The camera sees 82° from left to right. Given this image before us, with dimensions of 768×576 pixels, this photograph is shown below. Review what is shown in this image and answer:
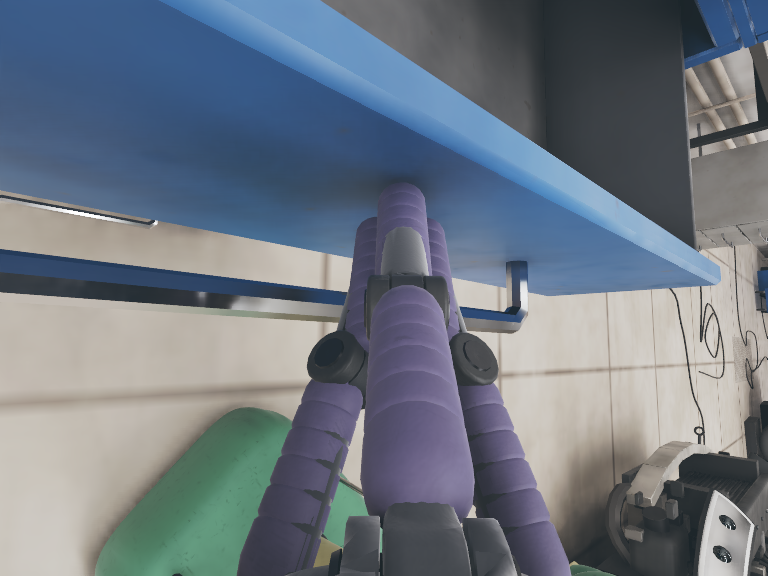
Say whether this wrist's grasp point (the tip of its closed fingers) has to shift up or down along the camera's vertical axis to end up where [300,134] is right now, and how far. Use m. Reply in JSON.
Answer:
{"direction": "up", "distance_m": 0.022}

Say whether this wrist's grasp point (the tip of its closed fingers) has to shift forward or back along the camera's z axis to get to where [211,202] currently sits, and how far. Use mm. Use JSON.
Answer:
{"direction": "forward", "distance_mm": 22}

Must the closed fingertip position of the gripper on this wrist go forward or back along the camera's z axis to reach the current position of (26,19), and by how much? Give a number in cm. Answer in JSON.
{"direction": "back", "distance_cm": 6.4}

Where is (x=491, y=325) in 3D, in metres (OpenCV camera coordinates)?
(0.052, 0.018, 0.216)

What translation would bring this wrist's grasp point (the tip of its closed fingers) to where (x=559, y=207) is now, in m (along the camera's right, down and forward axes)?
(0.054, -0.014, 0.019)

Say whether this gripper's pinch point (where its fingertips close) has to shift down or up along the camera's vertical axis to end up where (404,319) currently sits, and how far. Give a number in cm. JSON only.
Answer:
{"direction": "down", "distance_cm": 1.8}

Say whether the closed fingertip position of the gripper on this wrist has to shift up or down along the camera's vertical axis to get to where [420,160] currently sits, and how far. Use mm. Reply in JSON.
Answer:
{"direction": "up", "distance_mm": 19}

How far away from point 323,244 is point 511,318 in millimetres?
103

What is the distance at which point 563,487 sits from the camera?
6.994 feet

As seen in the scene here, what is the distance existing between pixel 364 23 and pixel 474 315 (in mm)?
183

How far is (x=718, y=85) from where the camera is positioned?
3018 mm

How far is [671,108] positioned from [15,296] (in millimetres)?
411

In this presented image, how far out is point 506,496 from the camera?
0.086m

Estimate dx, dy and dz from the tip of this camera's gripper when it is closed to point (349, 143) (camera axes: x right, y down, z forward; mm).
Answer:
(-13, -21, -25)

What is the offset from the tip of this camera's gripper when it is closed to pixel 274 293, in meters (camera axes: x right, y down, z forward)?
(-0.038, 0.015, 0.005)

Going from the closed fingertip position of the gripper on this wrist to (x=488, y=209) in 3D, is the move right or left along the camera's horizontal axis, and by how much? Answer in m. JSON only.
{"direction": "right", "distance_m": 0.031}

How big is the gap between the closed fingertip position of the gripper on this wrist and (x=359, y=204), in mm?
29

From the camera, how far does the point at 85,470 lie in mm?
831

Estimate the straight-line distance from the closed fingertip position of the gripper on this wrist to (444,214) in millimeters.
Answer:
37

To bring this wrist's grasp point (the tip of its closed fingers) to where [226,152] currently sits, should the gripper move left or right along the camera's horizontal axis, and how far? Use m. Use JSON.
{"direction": "left", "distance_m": 0.045}
